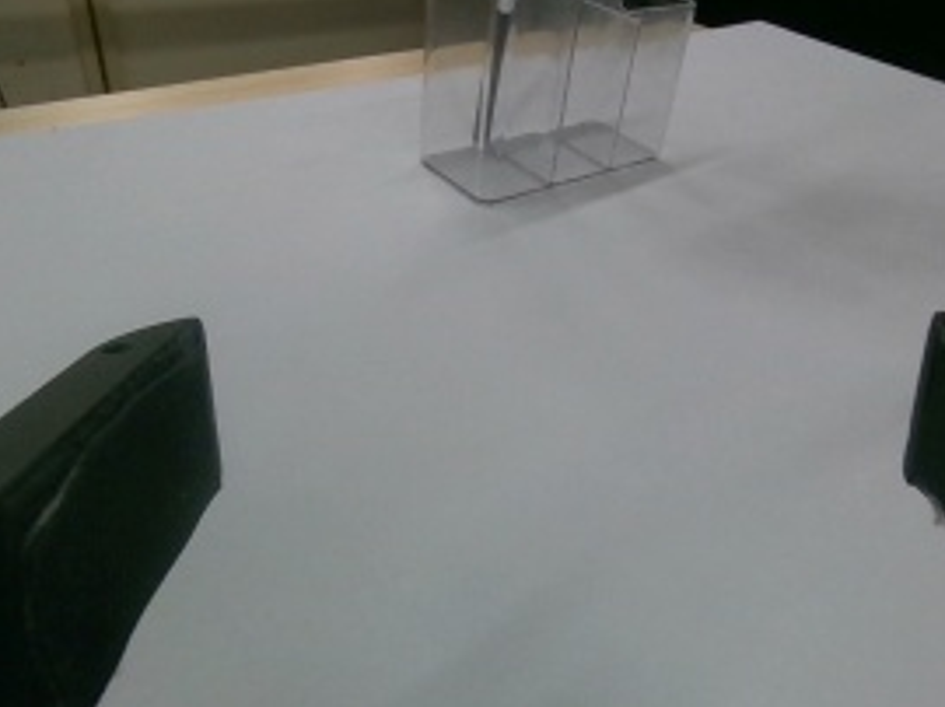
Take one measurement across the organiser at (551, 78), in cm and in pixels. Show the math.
Actual span ≈ 13.0 cm
Opposite edges: (425, 73), (677, 73)
Span in the image = 677 - 425 = 252 px
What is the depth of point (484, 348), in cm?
27.4
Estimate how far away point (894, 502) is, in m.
0.230
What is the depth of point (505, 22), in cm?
31.1
